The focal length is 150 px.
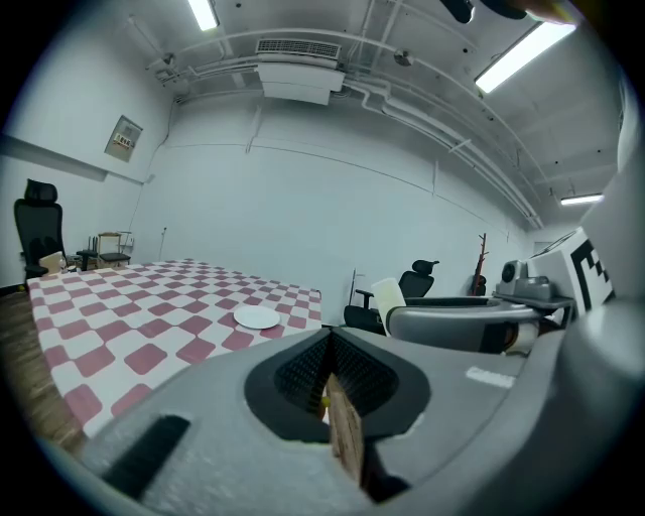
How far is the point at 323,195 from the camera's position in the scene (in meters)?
1.706

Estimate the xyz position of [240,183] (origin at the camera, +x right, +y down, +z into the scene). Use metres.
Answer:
(-1.038, -0.889, 1.614)

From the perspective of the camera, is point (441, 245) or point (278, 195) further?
point (441, 245)

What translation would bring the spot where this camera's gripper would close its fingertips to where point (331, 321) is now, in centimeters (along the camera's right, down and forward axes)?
(5.9, 76.5, 171.1)

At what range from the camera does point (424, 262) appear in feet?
4.510

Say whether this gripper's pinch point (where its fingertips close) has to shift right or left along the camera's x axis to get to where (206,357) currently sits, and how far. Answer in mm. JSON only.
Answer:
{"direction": "left", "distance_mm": 264}

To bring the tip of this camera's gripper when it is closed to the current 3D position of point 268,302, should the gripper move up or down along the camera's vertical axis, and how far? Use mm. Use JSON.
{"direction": "down", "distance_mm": 145}

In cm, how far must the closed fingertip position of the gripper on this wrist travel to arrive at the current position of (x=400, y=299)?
6.2

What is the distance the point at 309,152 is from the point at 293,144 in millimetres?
240

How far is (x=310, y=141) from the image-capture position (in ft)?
5.438

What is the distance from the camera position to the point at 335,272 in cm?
178.0

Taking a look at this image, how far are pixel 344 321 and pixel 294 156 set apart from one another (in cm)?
215.0

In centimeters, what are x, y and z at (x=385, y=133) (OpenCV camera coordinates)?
(83.3, -172.2, 170.5)

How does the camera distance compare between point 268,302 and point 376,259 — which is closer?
point 268,302

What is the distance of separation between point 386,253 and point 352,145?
1455 millimetres

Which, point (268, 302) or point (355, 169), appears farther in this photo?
point (355, 169)

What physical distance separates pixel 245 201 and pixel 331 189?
3.370 feet

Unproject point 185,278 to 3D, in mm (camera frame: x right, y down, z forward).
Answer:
(-675, 106, 582)

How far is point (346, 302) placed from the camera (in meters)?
1.820

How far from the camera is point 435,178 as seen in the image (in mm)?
1776

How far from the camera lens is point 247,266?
5.547 ft

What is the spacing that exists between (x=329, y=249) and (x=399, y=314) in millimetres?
1653

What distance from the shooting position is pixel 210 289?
569 mm

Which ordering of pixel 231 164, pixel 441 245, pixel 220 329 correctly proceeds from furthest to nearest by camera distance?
pixel 441 245 > pixel 231 164 > pixel 220 329

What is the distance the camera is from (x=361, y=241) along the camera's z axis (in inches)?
69.90

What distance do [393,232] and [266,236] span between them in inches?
60.34

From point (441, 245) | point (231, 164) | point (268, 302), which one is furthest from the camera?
point (441, 245)
